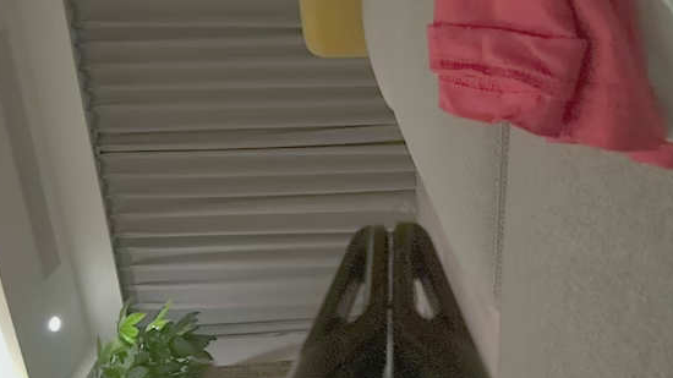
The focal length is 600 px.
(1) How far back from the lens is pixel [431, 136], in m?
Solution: about 0.808m
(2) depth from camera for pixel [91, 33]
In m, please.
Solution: about 3.711m
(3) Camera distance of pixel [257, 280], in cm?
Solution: about 422.8cm
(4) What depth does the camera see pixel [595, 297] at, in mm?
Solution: about 242mm
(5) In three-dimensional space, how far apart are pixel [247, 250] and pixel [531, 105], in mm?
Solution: about 4063mm
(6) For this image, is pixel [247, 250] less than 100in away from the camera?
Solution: no
